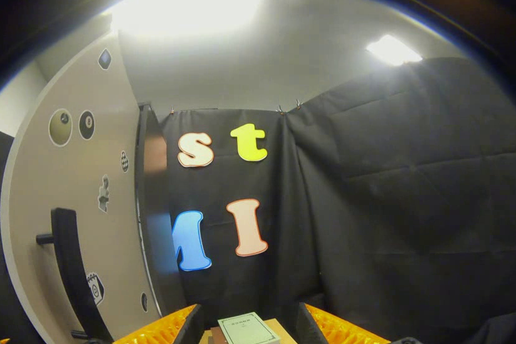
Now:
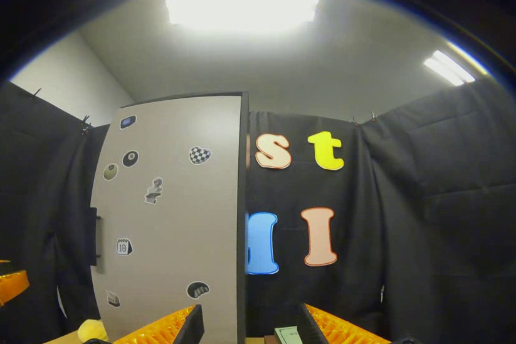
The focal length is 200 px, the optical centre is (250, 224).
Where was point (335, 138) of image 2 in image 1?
[259, 129]
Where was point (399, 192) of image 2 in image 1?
[325, 177]
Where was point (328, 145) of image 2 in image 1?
[251, 136]
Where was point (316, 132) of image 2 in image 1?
[240, 125]
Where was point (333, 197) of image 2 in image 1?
[258, 187]
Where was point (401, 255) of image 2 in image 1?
[333, 239]
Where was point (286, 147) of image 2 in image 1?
[209, 144]
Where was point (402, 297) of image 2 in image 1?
[341, 280]
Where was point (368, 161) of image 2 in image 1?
[293, 149]
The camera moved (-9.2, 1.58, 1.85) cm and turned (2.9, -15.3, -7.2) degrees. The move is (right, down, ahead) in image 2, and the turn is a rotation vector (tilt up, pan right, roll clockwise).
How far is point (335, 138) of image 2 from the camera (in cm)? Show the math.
Match in image 1: (259, 129)
Lens distortion: too large to triangulate
Depth ~ 95.8 cm
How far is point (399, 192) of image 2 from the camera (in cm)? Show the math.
Match in image 1: (325, 177)
Lens distortion: too large to triangulate
Depth ~ 68.4 cm
